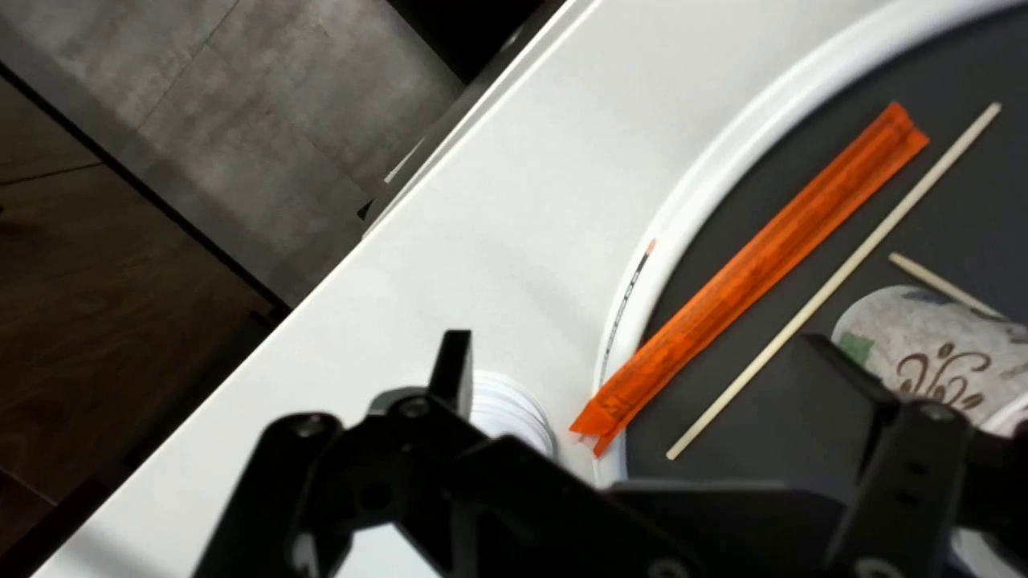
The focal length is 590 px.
<question>Could you tell me how far apart the orange wrapper located at x=756, y=274 and the thin pale stick located at x=835, y=282 really are? (in cm) Answer in a sentence.</question>
<answer>The actual distance between the orange wrapper and the thin pale stick is close to 4.2 centimeters.</answer>
<question>How far does the orange wrapper extend at its longest? (in cm) Tell me briefly.</question>
<answer>Along its longest axis, the orange wrapper measures 21.1 centimeters.</answer>
